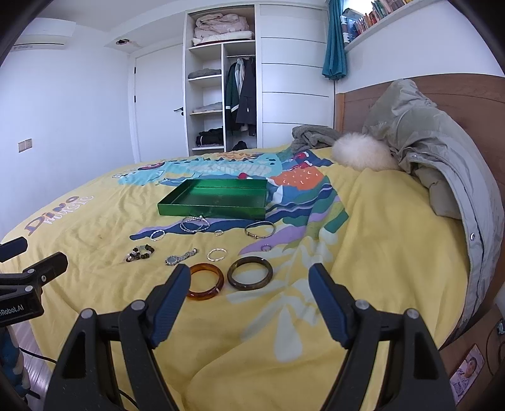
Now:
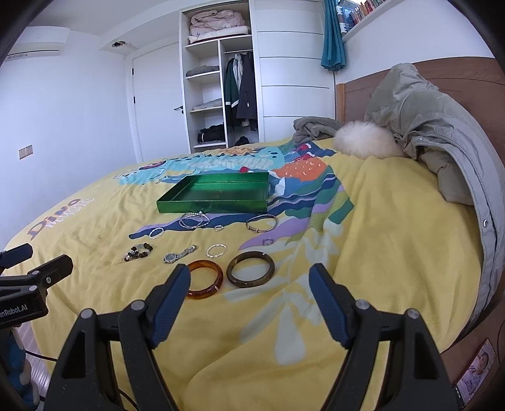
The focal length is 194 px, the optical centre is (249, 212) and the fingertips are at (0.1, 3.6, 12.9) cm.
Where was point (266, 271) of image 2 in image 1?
[265, 275]
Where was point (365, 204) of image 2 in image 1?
[360, 215]
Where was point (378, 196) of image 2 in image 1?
[372, 208]
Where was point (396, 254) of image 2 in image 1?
[387, 263]
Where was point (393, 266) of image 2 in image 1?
[384, 274]
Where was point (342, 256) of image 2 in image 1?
[336, 263]
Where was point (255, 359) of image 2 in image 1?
[255, 357]
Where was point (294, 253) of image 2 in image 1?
[291, 259]
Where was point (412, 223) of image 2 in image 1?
[403, 234]
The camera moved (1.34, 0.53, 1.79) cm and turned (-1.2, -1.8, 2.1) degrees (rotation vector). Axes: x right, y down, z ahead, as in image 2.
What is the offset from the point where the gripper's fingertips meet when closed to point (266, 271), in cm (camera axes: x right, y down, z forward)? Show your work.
Match in image 1: (265, 275)
Lens distortion: small
Corrected for the turn = (265, 275) rotated by (1.2, 1.8, -2.1) degrees = (273, 270)
Shift in x = 273 - 266 = 7 px, too small to triangulate
Estimated depth: about 28.9 cm
Right of the camera: about 2.6 cm
Down from the camera: about 9.0 cm
From the fingertips = (right, down, depth) - fingertips = (2.6, 9.0, 28.9) - (0.1, 3.6, 12.9) = (2.5, 5.4, 16.0) cm
Would the fingertips close on that exact spot? no
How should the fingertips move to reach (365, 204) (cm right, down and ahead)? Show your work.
Match in image 1: (360, 215)
Lens distortion: too large to triangulate
Estimated depth: about 28.1 cm
Right of the camera: about 19.3 cm
Down from the camera: about -1.4 cm
From the fingertips = (right, down, depth) - fingertips = (19.3, -1.4, 28.1) - (0.1, 3.6, 12.9) = (19.2, -5.0, 15.2) cm
Would the fingertips close on that exact spot? no
